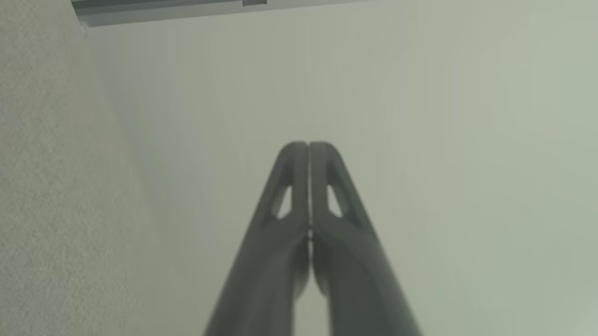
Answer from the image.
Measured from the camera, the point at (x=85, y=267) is 335mm away.
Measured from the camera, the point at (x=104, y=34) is 639mm away.
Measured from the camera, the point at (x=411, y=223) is 852mm away.
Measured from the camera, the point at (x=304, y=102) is 697mm away.
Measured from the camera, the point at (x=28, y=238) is 267mm away.
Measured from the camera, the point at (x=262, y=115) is 713mm away.
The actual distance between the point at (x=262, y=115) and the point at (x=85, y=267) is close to 414mm.
